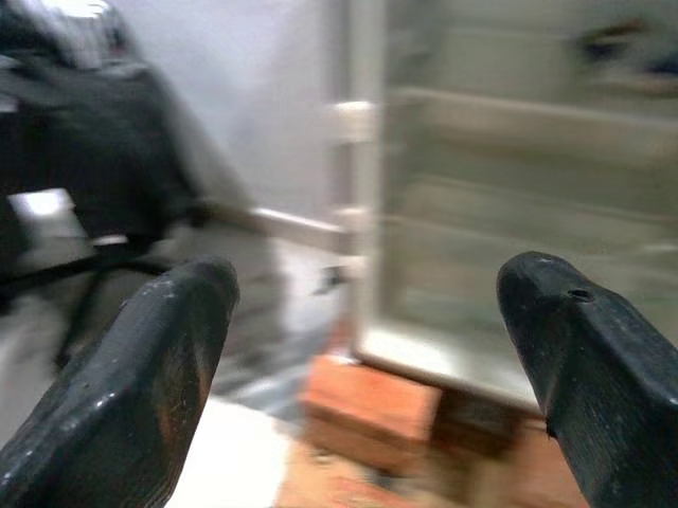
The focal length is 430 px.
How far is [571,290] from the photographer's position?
7.6cm

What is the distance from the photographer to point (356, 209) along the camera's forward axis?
45.5cm

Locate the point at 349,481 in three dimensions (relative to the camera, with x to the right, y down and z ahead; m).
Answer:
(0.011, 0.406, 0.767)

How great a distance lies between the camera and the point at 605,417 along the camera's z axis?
0.213 ft

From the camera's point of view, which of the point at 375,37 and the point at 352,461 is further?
the point at 352,461

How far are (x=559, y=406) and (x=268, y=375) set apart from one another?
2.876 ft

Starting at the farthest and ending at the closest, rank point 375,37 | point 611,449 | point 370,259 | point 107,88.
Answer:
point 107,88
point 370,259
point 375,37
point 611,449

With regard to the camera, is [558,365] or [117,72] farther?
[117,72]

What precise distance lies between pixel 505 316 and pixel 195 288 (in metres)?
0.068

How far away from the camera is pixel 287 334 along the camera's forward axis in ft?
3.188

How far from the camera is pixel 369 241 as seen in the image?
488 millimetres

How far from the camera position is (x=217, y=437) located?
0.816 meters

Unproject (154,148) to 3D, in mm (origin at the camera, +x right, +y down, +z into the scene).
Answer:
(-340, -191, 773)

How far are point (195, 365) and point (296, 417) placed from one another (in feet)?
2.701

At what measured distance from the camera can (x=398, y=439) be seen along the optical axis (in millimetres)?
644

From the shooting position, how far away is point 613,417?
0.207 ft

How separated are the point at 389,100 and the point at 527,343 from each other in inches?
13.63

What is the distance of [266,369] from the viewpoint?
2.985 ft

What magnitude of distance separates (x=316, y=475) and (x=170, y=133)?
686 millimetres

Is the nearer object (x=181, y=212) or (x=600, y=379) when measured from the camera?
(x=600, y=379)

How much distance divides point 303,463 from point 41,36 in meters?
0.862

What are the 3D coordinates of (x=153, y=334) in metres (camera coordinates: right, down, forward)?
(-0.028, 0.012, 0.063)

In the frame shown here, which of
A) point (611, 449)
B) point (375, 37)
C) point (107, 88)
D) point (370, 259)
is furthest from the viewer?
point (107, 88)
